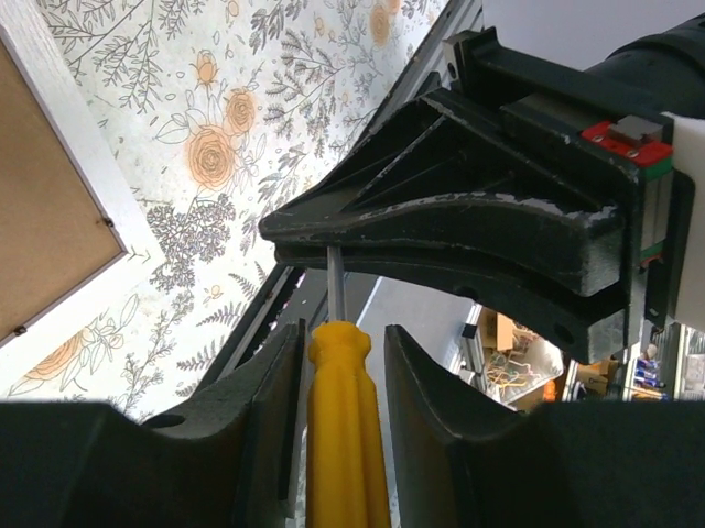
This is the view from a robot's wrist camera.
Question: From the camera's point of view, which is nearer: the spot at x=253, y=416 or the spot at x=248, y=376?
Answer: the spot at x=253, y=416

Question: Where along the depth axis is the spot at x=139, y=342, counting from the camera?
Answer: 11 inches

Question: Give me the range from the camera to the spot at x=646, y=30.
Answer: 26 inches

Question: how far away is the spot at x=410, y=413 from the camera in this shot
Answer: 3 inches

